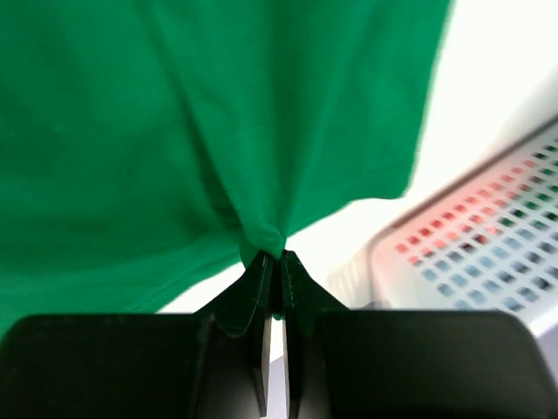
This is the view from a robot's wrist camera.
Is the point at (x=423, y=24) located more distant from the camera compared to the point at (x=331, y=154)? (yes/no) no
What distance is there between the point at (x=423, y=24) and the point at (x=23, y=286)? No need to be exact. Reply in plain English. Estimated: 18 cm.
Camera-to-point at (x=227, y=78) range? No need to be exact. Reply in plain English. It's about 12 cm away.
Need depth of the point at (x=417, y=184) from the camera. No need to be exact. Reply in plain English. The camera is 23 cm from the point at (x=417, y=184).
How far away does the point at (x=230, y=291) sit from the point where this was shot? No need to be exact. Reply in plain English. Depth: 9 cm.
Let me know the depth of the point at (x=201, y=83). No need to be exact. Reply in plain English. The point at (x=201, y=83) sits about 12 cm away.
